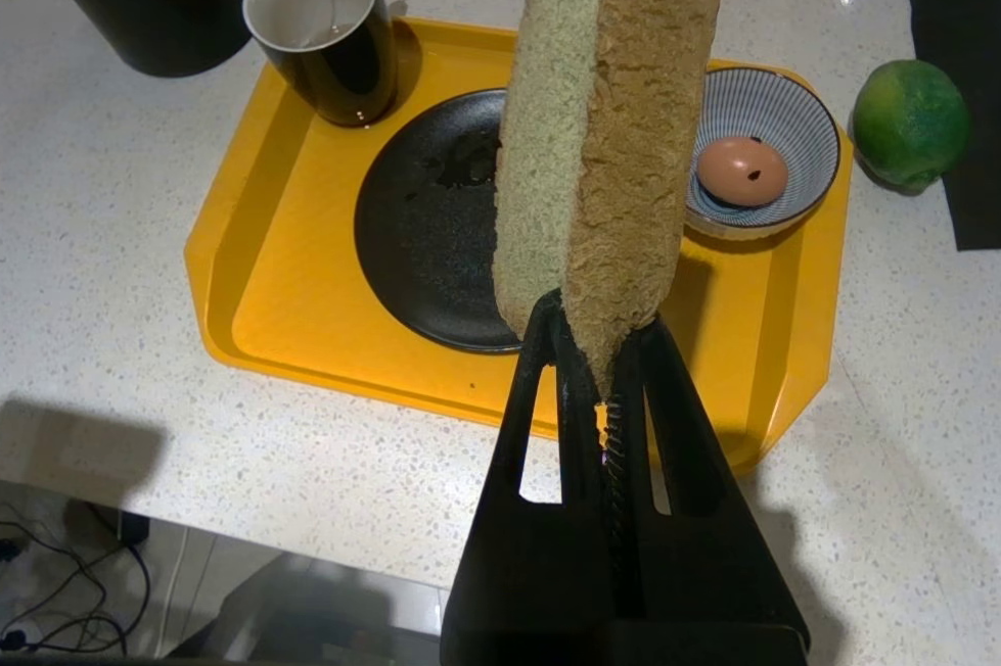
(1) How far should the jaws open to grab the lime? Tell me briefly.
Solution: About 7.8 cm, judging by the image.
(2) Q: distance between the egg near (742, 171) and the lime near (910, 123)? Tell me briefly.
Solution: Best guess: 11.4 cm.
